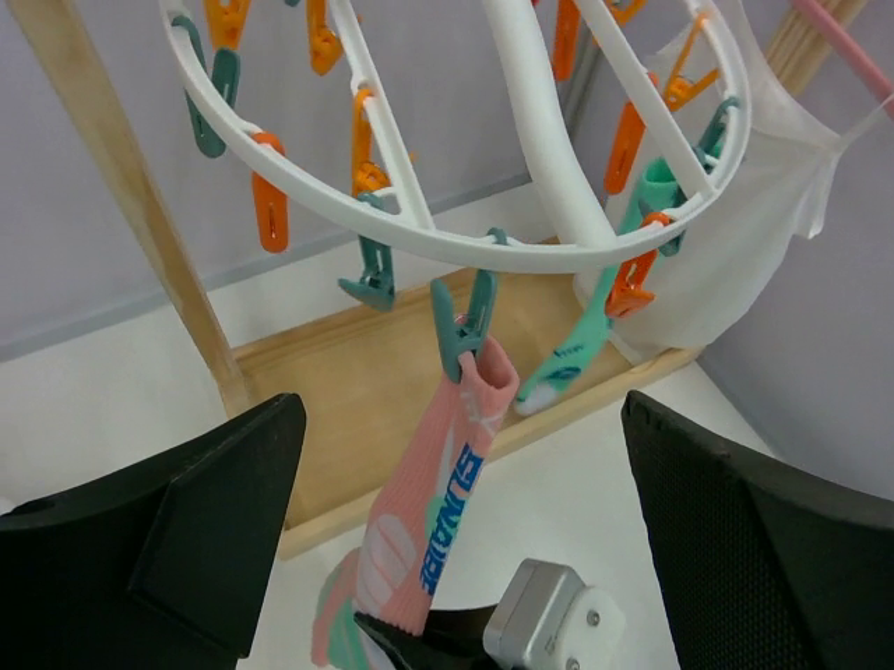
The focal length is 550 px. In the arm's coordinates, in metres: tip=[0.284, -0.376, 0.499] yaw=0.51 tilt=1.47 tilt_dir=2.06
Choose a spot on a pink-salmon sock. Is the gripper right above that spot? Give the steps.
Pink-salmon sock: pixel (386, 579)
Going straight down, the gripper lands at: (421, 548)
Error right in the image ≈ -0.017 m
Error up in the image ≈ -0.009 m
Image right, in the arm's axes = (cos(yaw), sin(yaw)) = (cos(0.51), sin(0.51)) = (0.873, 0.488)
Image up, in the arm's axes = (-sin(yaw), cos(yaw)) = (-0.488, 0.873)
Move = error right * image right + error up * image up = -0.017 * (0.873, 0.488) + (-0.009) * (-0.488, 0.873) = (-0.010, -0.016) m
Target = tip + move = (0.284, -0.376) + (-0.010, -0.016) = (0.274, -0.392) m
Length of the move = sqrt((-0.010)^2 + (-0.016)^2) = 0.019 m
Lined up (within 0.02 m)? 0.019 < 0.02, so yes
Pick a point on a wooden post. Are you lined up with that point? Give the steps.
Wooden post: pixel (50, 24)
Going straight down, the gripper lands at: (421, 548)
Error right in the image ≈ -0.145 m
Error up in the image ≈ 0.128 m
Image right, in the arm's axes = (cos(yaw), sin(yaw)) = (cos(0.51), sin(0.51)) = (0.873, 0.488)
Image up, in the arm's axes = (-sin(yaw), cos(yaw)) = (-0.488, 0.873)
Move = error right * image right + error up * image up = -0.145 * (0.873, 0.488) + 0.128 * (-0.488, 0.873) = (-0.189, 0.041) m
Target = tip + move = (0.284, -0.376) + (-0.189, 0.041) = (0.095, -0.335) m
Length of the move = sqrt((-0.189)^2 + 0.041^2) = 0.193 m
Lined up (within 0.02 m)? 0.193 >= 0.02, so no
